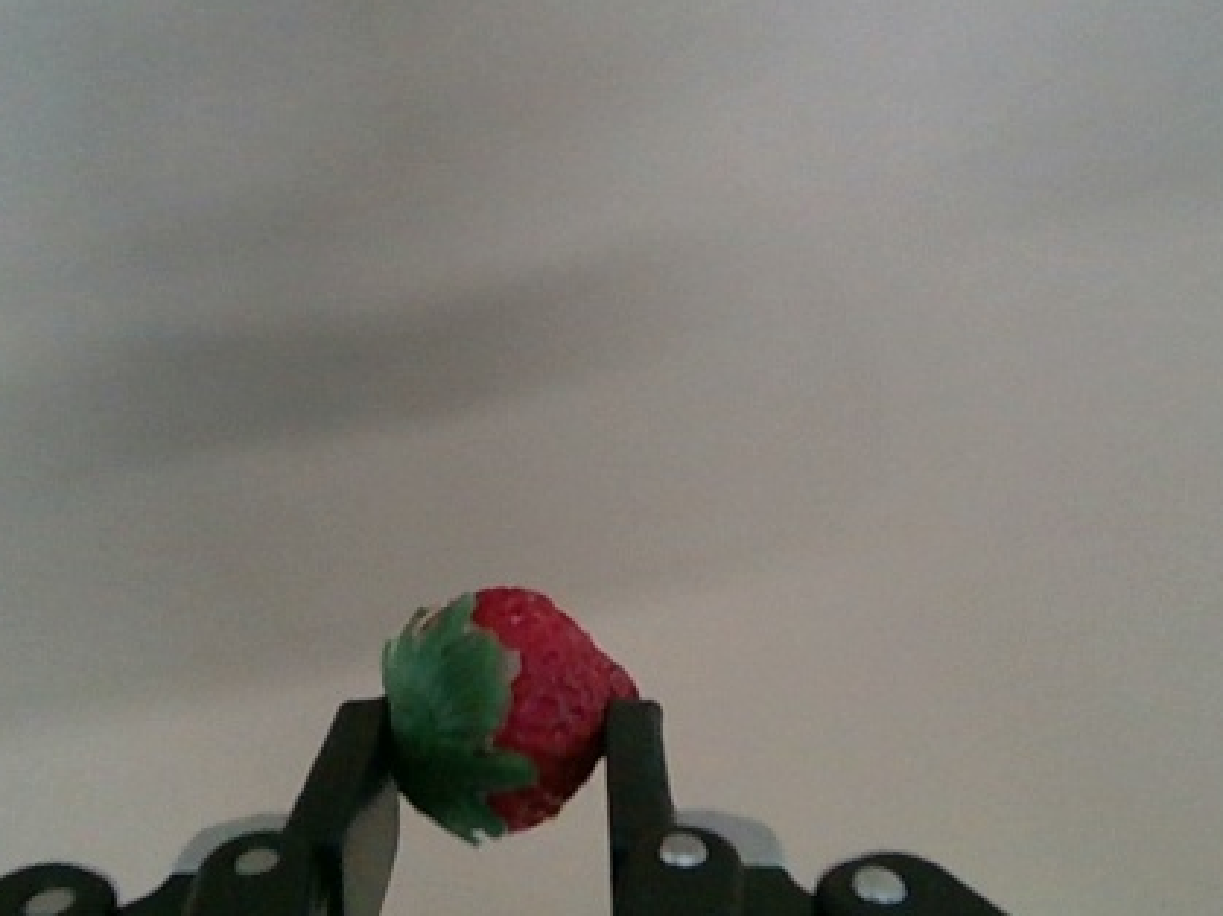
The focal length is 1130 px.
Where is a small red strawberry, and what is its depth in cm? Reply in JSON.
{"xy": [497, 687], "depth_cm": 14.4}
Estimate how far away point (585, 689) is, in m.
0.149
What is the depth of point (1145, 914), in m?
0.435
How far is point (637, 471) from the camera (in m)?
0.343
